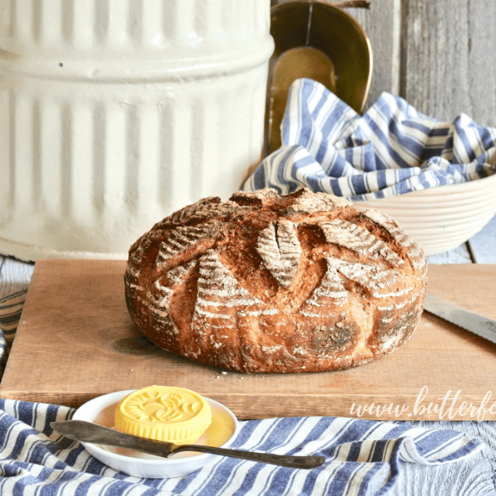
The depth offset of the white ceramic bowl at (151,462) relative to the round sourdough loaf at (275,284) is -113 millimeters.
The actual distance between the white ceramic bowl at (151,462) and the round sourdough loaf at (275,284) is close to 177 millimeters.
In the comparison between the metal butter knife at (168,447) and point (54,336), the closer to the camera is the metal butter knife at (168,447).
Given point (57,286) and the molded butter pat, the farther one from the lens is point (57,286).
